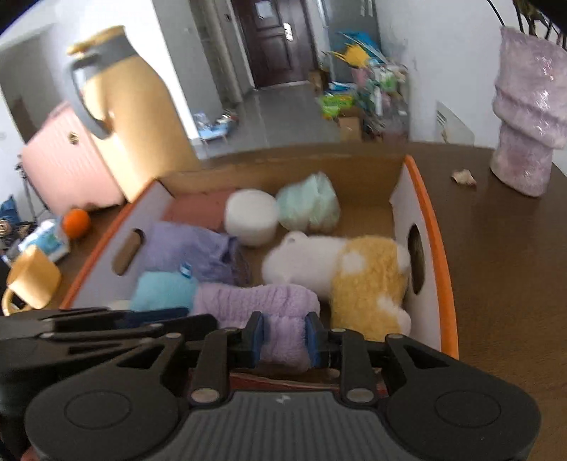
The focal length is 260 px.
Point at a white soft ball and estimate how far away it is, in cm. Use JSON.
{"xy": [251, 213], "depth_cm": 26.8}
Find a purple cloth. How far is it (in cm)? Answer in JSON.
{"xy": [211, 253], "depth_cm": 23.2}
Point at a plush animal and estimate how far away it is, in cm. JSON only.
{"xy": [363, 274], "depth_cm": 17.3}
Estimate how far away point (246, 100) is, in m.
3.558
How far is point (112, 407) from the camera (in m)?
0.045
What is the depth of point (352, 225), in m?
0.279
